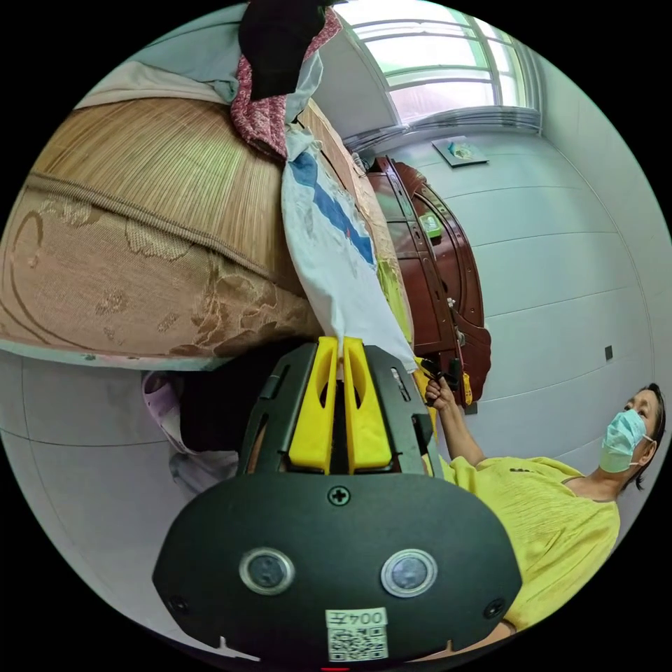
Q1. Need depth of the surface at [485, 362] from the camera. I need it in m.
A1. 1.168

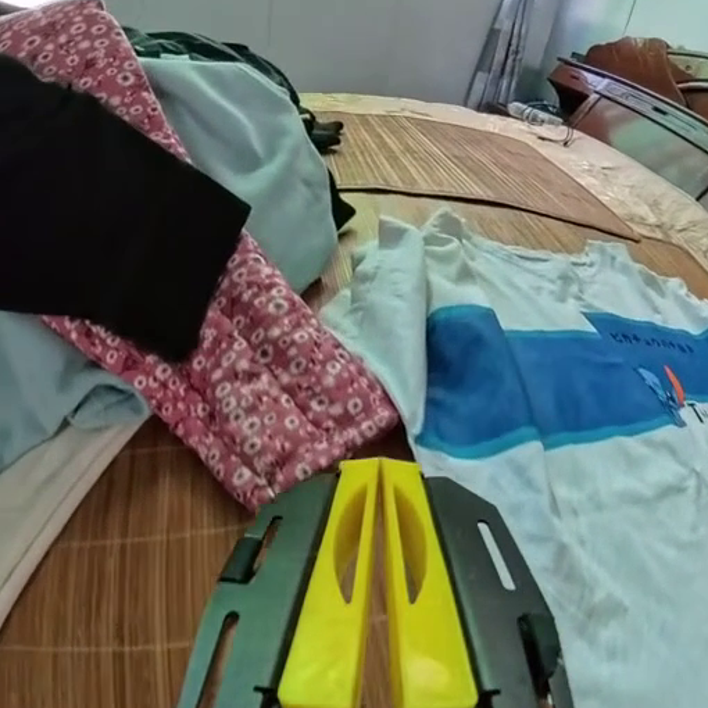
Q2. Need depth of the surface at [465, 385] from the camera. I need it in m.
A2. 0.316

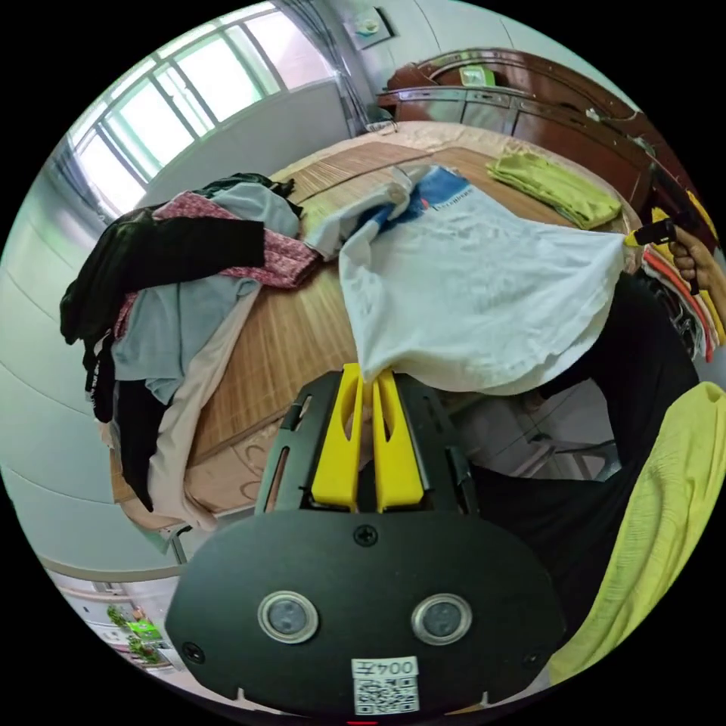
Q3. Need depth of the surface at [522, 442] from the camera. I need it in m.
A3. 0.730

